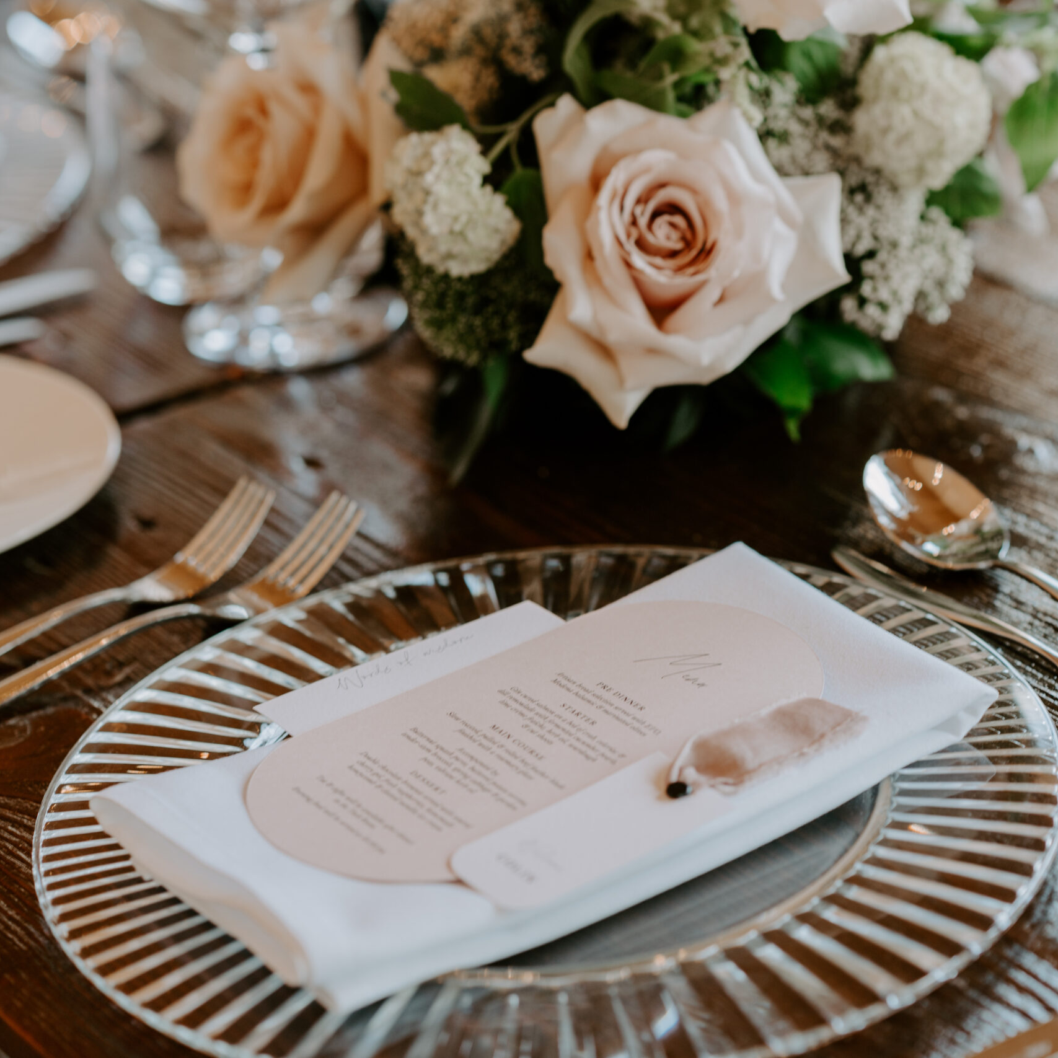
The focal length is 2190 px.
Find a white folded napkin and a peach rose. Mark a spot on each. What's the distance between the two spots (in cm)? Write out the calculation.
White folded napkin: pixel (460, 919), depth: about 51.4 cm
Peach rose: pixel (673, 248), depth: about 67.4 cm
Gap across the image: about 18.5 cm
Depth gap = 67.4 - 51.4 = 16.0 cm
Distance = sqrt(gap across the image^2 + depth gap^2) = sqrt(18.5^2 + 16.0^2) = 24.5 cm
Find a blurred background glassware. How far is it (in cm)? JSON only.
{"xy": [302, 319], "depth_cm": 84.8}
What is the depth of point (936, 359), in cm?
80.6
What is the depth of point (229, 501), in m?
0.735
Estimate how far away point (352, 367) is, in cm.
82.8
